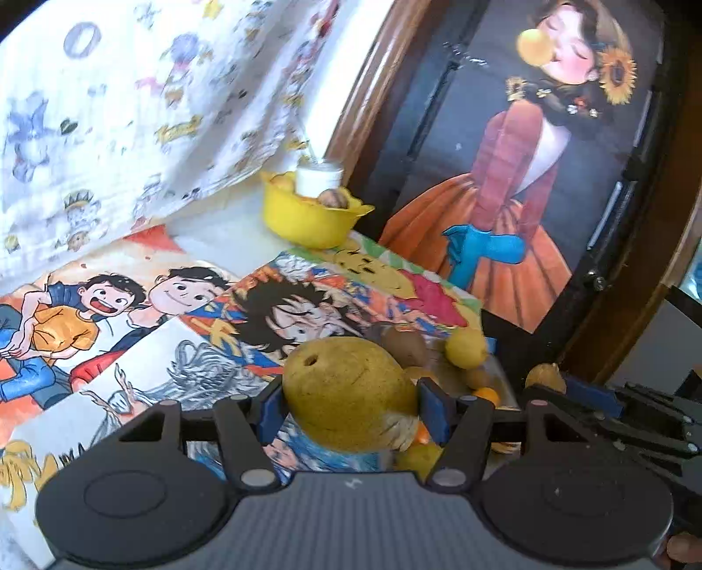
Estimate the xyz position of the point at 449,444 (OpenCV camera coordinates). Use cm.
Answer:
(2.3, 3.4, 7.1)

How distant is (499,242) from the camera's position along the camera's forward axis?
868 mm

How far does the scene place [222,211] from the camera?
20.80 inches

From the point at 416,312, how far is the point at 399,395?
378 millimetres

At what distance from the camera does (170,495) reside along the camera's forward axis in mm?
48

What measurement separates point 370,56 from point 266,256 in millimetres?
495

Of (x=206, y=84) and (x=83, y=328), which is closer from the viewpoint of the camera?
(x=83, y=328)

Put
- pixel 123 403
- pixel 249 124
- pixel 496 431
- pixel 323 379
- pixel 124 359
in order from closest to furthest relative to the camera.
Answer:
1. pixel 496 431
2. pixel 323 379
3. pixel 123 403
4. pixel 124 359
5. pixel 249 124

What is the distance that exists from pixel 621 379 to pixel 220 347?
86.6 cm

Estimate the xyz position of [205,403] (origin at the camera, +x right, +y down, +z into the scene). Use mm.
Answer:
(-116, 78, 228)

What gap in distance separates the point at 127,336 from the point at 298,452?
0.185 meters

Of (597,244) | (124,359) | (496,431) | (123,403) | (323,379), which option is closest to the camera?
(496,431)

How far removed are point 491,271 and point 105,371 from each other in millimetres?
947

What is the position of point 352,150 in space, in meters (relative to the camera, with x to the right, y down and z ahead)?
(-0.002, -0.333, 0.649)

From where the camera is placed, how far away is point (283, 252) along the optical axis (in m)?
0.510

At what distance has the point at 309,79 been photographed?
54.2cm

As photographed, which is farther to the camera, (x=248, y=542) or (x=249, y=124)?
(x=249, y=124)

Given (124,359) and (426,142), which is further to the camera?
(426,142)

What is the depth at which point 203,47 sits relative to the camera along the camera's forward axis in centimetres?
23.3

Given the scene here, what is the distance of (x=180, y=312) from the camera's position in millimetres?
305

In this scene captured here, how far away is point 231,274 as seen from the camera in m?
0.409

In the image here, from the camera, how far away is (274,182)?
1.786 feet

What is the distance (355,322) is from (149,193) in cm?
30.8
